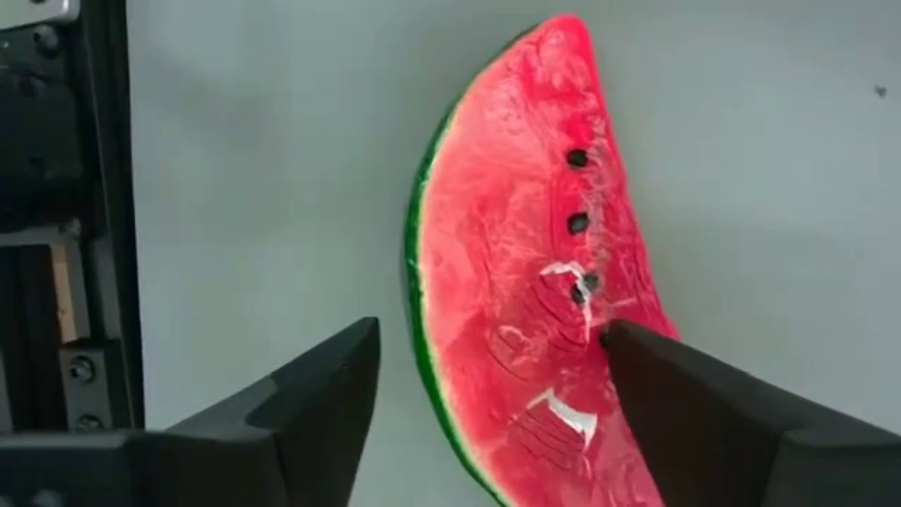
<question>Where's the black frame rail @ (64, 211) relative to you, gripper frame, all three ways?
[A] right by 13.4 centimetres; down by 2.0 centimetres; forward by 4.3 centimetres
[B] left by 13.4 centimetres; down by 2.0 centimetres; forward by 4.3 centimetres
[C] right by 13.4 centimetres; up by 2.0 centimetres; forward by 4.3 centimetres
[D] left by 13.4 centimetres; up by 2.0 centimetres; forward by 4.3 centimetres</question>
<answer>[D] left by 13.4 centimetres; up by 2.0 centimetres; forward by 4.3 centimetres</answer>
<question>What offset, measured in the gripper's frame, separates the fingertips from the watermelon slice @ (521, 268) in cm?</question>
<answer>right by 0.4 centimetres; up by 1.9 centimetres; back by 0.4 centimetres</answer>
<question>Where does the red flesh @ (542, 338) sit laterally compared with the fingertips in cm?</question>
<answer>right by 0.9 centimetres</answer>
